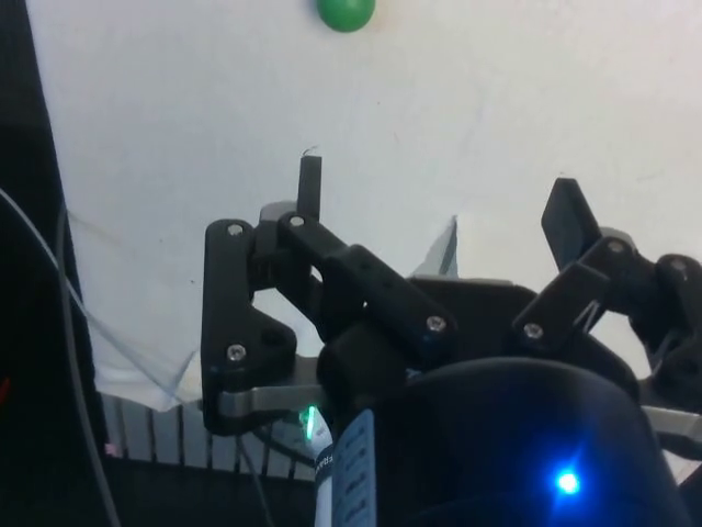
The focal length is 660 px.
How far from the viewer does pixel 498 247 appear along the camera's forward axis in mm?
650

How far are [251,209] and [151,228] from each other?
106 mm

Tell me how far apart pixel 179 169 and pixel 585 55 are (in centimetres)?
35.7

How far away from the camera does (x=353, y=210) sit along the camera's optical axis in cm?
63.0

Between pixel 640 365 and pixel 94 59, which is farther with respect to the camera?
pixel 640 365

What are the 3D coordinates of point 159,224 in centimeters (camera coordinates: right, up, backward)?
(-19.0, 5.0, -65.7)

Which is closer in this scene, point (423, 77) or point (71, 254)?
point (423, 77)

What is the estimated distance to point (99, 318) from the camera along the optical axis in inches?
29.82

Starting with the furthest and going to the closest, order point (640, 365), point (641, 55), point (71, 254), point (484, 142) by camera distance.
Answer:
point (640, 365), point (71, 254), point (484, 142), point (641, 55)

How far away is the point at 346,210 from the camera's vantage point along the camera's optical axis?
2.067 ft

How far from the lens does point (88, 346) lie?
2.613 ft

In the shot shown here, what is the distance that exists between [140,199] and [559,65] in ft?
1.281

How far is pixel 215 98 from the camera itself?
0.558 metres

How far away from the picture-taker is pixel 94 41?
0.530 m

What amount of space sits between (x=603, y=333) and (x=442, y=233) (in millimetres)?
229

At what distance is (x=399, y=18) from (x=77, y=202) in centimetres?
35.3

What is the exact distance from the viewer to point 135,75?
547 millimetres

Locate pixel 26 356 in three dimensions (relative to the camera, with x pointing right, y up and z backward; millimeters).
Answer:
(-497, -123, -1027)

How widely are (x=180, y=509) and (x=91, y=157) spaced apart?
0.543 m

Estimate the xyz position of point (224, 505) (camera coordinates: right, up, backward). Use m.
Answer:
(-0.181, -0.323, -0.942)

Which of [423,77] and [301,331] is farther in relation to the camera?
[301,331]

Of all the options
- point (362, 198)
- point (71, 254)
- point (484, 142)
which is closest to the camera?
point (484, 142)

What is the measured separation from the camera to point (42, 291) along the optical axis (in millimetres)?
896
